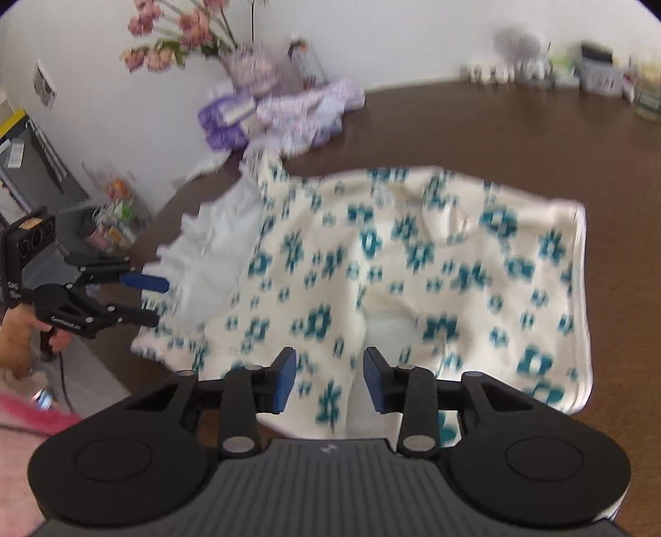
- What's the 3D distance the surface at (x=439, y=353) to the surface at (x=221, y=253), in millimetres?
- 315 millimeters.
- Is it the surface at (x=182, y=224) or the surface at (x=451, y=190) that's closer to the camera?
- The surface at (x=451, y=190).
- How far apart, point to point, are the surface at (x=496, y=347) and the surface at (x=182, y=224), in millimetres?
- 532 millimeters.
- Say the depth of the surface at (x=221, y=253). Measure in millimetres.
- 406 millimeters.
